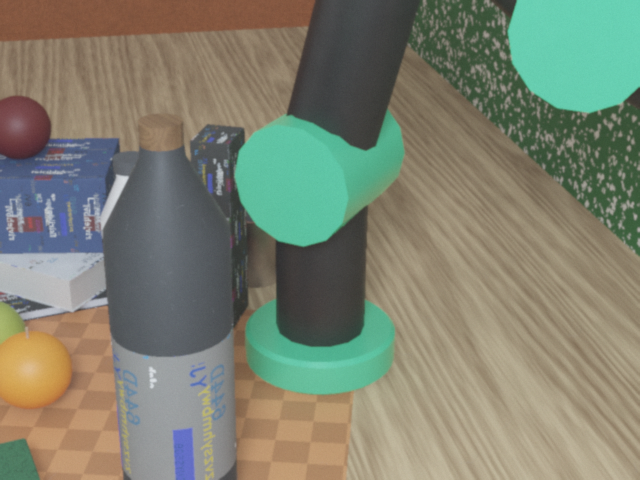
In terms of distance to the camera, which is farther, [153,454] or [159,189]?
[153,454]

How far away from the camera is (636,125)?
1.233m

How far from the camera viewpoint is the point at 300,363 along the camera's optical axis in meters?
0.978

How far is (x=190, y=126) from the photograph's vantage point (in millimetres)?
1637

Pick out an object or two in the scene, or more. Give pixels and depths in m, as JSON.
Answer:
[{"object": "ball", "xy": [23, 127], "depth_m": 1.115}]

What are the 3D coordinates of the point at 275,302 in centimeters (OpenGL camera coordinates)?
(-4.4, -6.1, -107.5)

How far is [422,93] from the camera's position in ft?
5.872

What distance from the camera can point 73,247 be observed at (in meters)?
1.141

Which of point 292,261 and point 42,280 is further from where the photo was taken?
point 42,280

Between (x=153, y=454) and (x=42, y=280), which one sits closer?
(x=153, y=454)

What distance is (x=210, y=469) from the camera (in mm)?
808

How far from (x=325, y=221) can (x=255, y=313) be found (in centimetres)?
17.6

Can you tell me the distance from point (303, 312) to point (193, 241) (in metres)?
0.277

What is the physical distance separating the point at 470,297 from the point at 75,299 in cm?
41.0

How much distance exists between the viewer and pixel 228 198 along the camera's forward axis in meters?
1.038

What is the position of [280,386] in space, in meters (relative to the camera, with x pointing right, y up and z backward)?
(-0.036, -0.133, -0.995)

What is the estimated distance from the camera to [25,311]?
3.624 ft

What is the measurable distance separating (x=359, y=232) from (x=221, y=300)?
237mm
